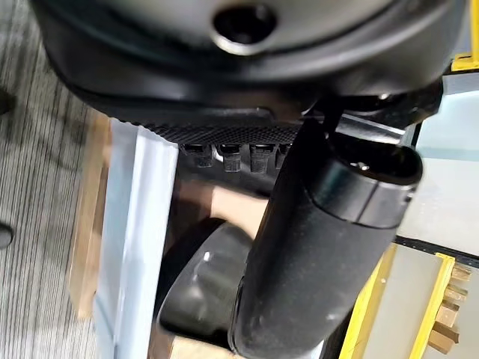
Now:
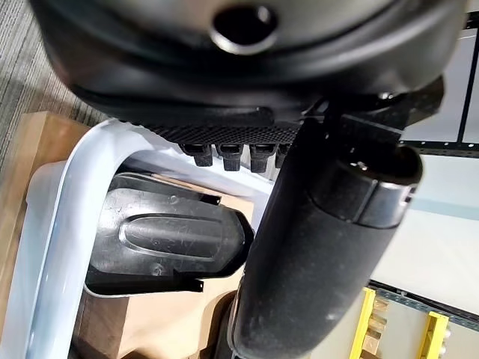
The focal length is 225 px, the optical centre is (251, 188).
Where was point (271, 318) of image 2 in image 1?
on the gripper
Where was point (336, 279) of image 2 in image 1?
on the gripper
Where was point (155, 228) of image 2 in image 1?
hidden
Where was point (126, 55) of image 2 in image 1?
on the gripper
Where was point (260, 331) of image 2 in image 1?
on the gripper
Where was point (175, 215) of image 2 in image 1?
hidden
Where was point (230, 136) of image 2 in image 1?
on the gripper
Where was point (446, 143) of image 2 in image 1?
out of view
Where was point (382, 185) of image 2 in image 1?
on the gripper
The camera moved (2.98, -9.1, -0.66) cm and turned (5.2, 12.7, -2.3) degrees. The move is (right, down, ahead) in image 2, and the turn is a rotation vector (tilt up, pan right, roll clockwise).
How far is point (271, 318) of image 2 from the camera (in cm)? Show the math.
Match in image 1: it moves with the camera, so can't triangulate
Depth ≈ 7.1 cm
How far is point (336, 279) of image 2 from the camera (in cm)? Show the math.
Match in image 1: it moves with the camera, so can't triangulate
Depth ≈ 6.3 cm
